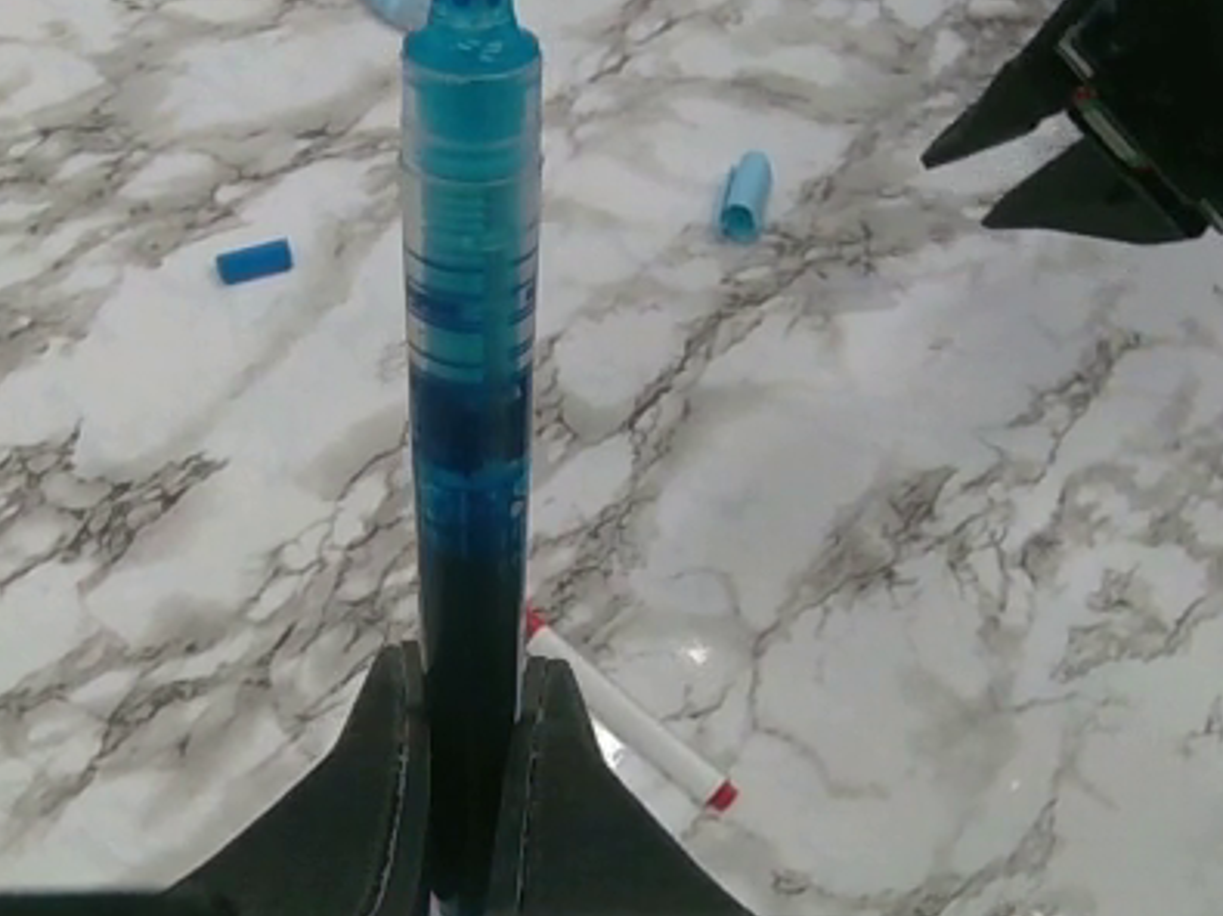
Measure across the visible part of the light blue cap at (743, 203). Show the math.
Real span ≈ 4.0 cm
Opposite edges: (736, 239), (753, 154)
Span in the image = √((753 − 736)² + (239 − 154)²) = 87 px
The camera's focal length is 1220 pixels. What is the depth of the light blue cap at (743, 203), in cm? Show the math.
Depth = focal length × real span / span in the image = 1220 × 4.0 / 87 = 56.1 cm
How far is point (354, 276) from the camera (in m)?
0.521
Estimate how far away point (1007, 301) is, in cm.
58.0
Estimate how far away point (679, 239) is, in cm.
56.3
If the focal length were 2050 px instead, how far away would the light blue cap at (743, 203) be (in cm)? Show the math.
Depth = focal length × real span / span in the image = 2050 × 4.0 / 87 = 94.3 cm
